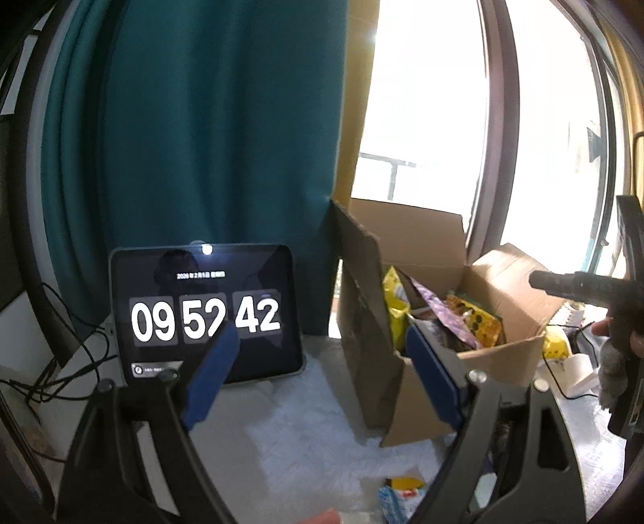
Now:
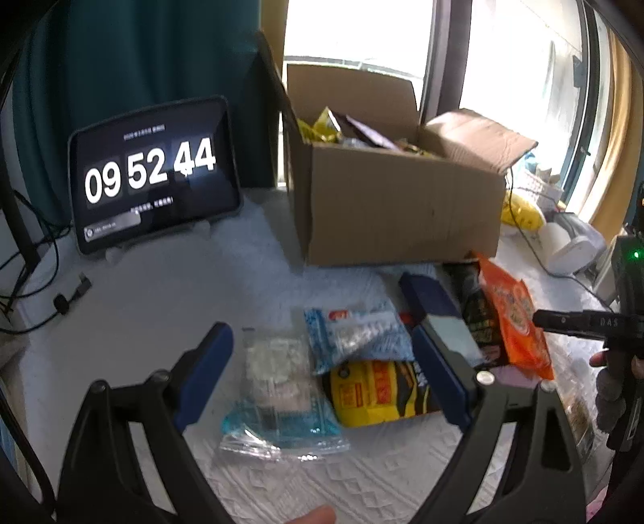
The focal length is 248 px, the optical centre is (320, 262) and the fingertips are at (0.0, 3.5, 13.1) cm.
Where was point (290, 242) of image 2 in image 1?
[352, 408]
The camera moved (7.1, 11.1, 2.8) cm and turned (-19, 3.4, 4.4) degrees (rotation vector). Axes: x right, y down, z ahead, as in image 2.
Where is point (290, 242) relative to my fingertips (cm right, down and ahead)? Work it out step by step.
Match in image 1: (352, 408)
Lens distortion: too large to triangulate
Estimated depth ≈ 30.5 cm
Right of the camera = (x - centre x) * depth / focal length = (290 - 320) * 30.5 / 248 = -3.7 cm
Down from the camera = (y - centre y) * depth / focal length = (242 - 262) * 30.5 / 248 = -2.5 cm
Offset = (right, down, depth) - fingertips = (-3.7, -2.5, 30.5) - (0.0, 3.5, 13.1) = (-3.7, -6.0, 17.4) cm
Between the fingers? no
